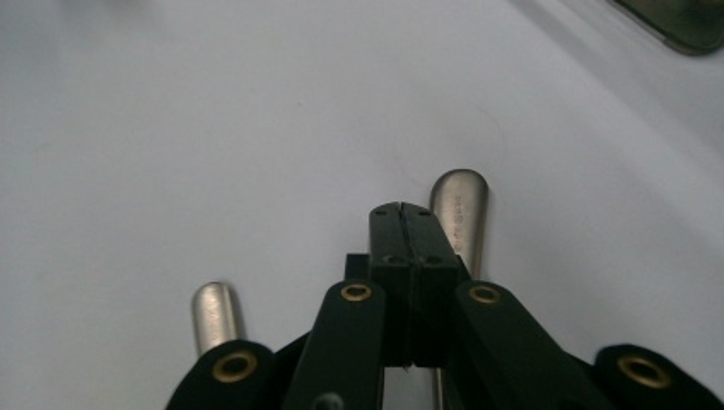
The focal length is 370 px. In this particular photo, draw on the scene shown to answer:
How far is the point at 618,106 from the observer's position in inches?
5.06

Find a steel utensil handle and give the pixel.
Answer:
(460, 209)

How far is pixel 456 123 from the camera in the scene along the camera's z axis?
13.3 cm

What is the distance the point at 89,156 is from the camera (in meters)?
0.148

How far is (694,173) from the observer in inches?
4.52

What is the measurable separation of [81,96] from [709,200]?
0.789 feet

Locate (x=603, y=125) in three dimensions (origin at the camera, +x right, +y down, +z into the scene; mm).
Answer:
(83, -27, 126)

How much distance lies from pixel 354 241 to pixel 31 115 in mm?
159

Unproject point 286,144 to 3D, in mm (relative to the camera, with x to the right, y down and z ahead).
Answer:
(-28, -23, 139)

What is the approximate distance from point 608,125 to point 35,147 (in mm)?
223

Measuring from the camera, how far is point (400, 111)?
13.9 centimetres

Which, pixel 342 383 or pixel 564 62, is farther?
pixel 564 62

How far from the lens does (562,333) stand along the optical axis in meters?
0.100

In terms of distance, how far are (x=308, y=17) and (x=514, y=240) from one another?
131 millimetres

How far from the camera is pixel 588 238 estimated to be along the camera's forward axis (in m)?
0.110

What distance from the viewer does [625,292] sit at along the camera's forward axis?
0.336ft

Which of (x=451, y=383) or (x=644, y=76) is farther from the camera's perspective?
(x=644, y=76)

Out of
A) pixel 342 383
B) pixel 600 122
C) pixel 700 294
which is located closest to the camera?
pixel 342 383
